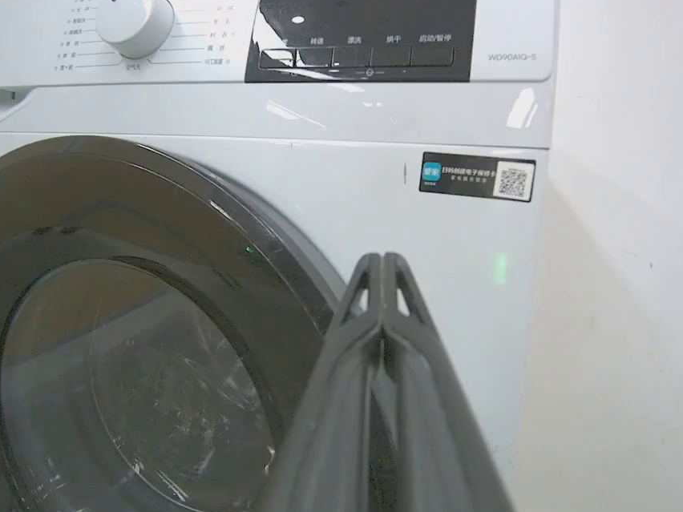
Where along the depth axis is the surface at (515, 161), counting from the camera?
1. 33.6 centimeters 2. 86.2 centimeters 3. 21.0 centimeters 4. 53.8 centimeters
3

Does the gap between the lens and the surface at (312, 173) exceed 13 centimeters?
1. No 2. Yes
2

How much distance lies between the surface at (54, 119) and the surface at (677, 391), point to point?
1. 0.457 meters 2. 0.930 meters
2

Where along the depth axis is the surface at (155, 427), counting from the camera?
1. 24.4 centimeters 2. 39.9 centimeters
2

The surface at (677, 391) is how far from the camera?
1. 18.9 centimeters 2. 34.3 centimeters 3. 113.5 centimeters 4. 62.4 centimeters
4

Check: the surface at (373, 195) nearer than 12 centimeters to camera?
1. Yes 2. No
2

